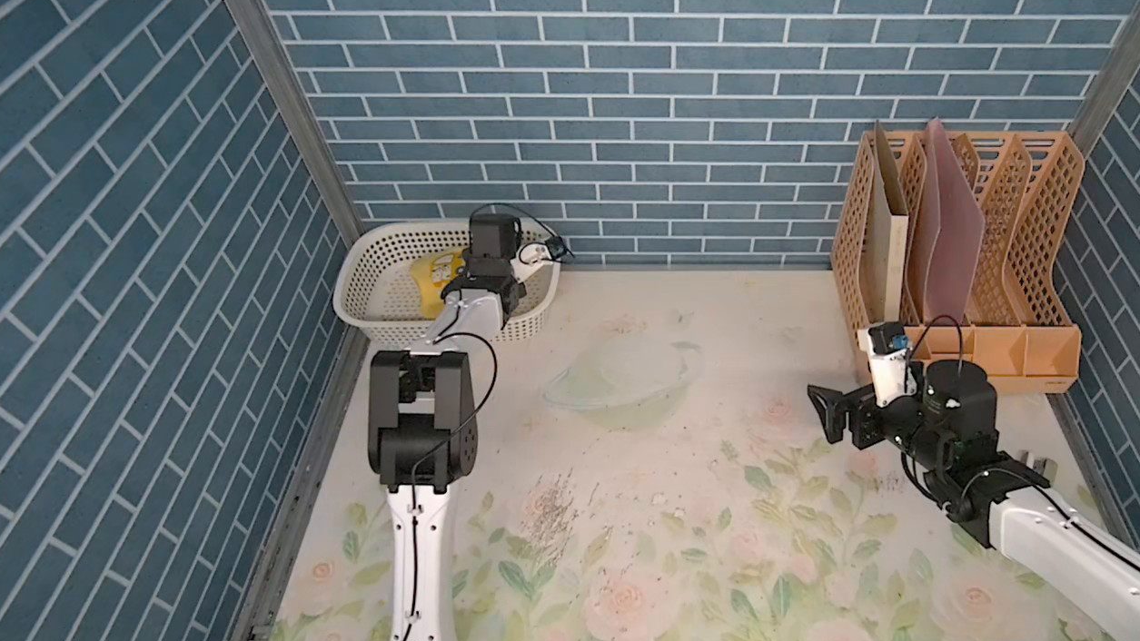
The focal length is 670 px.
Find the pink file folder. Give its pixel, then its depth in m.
(947, 221), 0.937 m
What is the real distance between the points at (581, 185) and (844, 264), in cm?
47.9
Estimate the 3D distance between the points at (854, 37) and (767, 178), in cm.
25.8
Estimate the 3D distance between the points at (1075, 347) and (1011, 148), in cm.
32.7
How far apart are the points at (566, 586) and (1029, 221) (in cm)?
96.6
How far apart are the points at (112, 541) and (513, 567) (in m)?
0.43
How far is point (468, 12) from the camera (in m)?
0.91
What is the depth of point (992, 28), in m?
0.93
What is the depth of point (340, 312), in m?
1.05
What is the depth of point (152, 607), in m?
0.73
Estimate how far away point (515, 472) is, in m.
0.98
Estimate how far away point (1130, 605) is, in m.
0.47
